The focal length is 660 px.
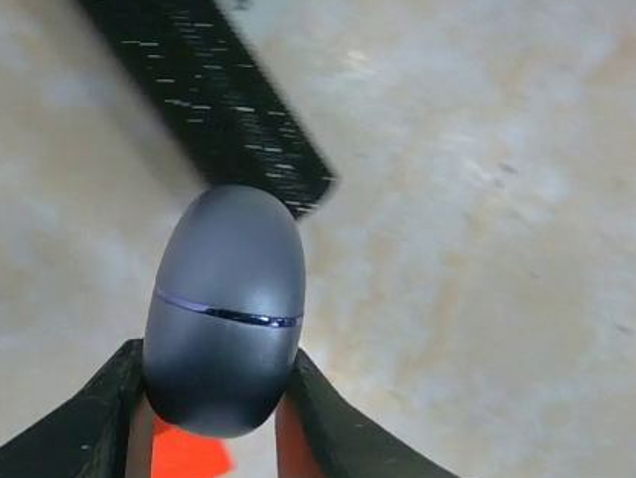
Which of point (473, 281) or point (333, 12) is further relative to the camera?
point (473, 281)

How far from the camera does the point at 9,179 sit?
0.226 meters

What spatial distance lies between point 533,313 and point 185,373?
215mm

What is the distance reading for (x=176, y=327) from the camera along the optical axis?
0.346 ft

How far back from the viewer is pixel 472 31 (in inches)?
10.75

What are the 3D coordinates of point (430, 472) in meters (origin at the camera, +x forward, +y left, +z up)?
(0.080, -0.013, -0.028)

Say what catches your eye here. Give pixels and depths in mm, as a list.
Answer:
- charging case (226, 312): 104 mm

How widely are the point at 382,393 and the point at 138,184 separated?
12.9cm

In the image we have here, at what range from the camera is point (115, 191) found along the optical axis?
0.237 meters

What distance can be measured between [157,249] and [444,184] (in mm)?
116

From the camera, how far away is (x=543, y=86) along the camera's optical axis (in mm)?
284

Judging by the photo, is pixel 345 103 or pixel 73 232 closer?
pixel 73 232

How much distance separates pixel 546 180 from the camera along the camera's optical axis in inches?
11.31

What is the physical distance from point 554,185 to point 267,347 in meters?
0.211

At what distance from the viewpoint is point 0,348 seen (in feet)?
0.750

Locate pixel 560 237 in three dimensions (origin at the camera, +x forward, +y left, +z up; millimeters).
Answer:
(291, -98, 0)

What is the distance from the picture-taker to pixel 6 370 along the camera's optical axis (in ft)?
0.754

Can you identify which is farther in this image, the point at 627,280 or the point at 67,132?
the point at 627,280
